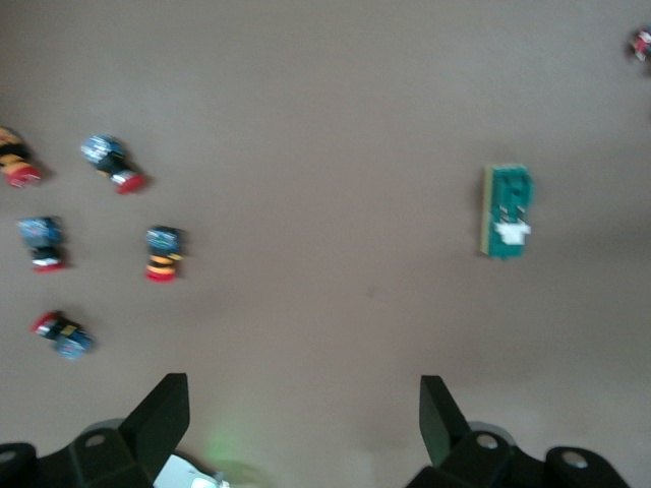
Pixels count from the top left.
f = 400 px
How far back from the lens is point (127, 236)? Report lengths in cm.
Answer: Estimated at 57.4 cm.
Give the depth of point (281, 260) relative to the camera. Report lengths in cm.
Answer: The camera is 57.8 cm from point (281, 260).
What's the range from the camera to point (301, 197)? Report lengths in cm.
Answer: Looks like 55.3 cm.
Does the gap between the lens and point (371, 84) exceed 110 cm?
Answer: no
